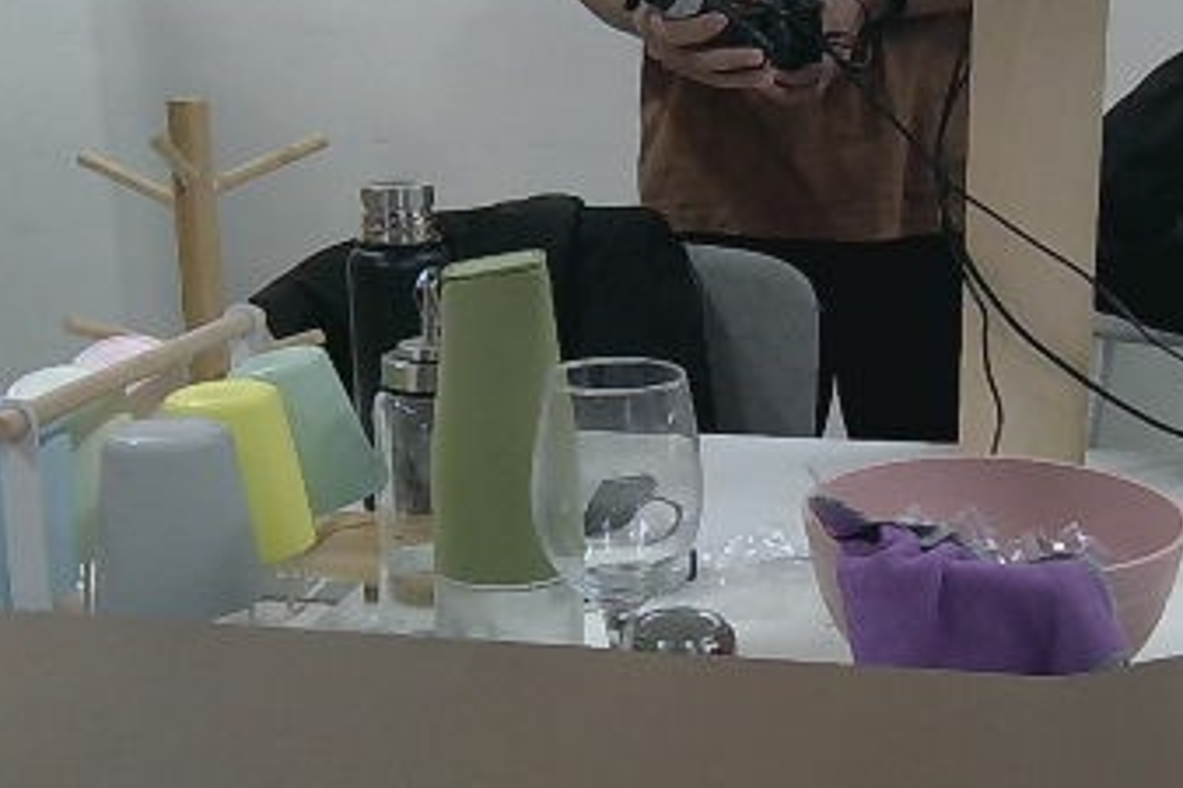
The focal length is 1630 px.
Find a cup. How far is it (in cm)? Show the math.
Location: (250, 408)
Endpoints: (209, 384), (314, 541)
Apparent size = sqrt((314 - 209)**2 + (541 - 384)**2) = 189 px
True size ~ 9.6 cm
Depth = focal length * true size / apparent size = 1630 * 9.6 / 189 = 82.8 cm
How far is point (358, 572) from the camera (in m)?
1.01
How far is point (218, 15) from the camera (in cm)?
258.1
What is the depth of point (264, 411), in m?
0.81
